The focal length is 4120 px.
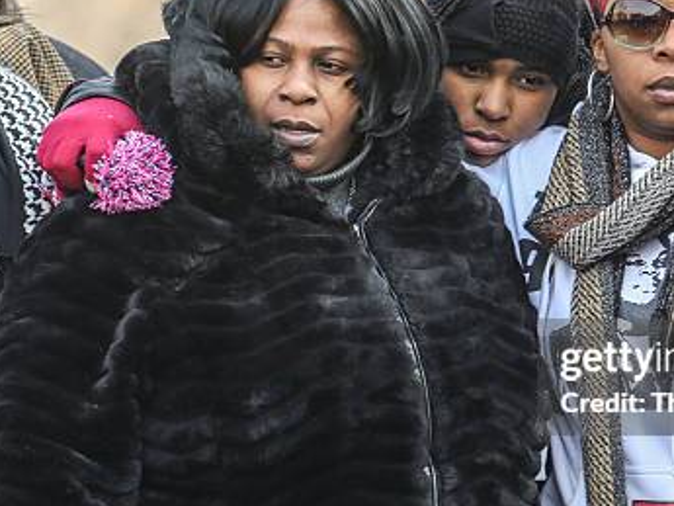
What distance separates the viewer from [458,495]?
257 inches

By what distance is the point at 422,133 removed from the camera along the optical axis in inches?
269

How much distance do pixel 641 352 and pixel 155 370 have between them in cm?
112

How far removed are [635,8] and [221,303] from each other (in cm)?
117

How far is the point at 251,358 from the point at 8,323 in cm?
38

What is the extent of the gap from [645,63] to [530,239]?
1.50 ft

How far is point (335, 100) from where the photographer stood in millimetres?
6587

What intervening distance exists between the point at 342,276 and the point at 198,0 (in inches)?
19.6

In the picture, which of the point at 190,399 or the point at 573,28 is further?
the point at 573,28

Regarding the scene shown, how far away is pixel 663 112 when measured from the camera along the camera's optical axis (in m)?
7.02

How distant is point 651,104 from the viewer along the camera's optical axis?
703 cm

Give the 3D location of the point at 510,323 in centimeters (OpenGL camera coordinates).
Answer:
(29, -12, -678)

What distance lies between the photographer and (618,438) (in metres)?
6.84

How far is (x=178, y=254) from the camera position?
617 cm

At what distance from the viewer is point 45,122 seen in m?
7.22

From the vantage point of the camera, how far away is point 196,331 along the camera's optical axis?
6.12 metres

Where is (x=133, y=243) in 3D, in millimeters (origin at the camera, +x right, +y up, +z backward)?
(-302, 15, -6137)

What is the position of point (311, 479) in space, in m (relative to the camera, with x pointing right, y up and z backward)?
(-0.04, -0.34, -6.20)

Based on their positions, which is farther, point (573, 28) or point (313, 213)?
point (573, 28)

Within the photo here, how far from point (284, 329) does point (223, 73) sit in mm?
409
